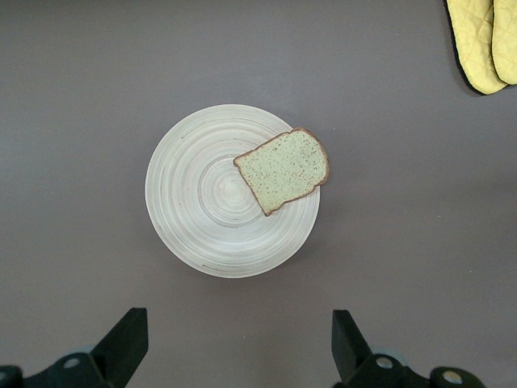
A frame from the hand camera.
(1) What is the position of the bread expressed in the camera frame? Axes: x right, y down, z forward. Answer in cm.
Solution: 3.8, -4.4, 52.2
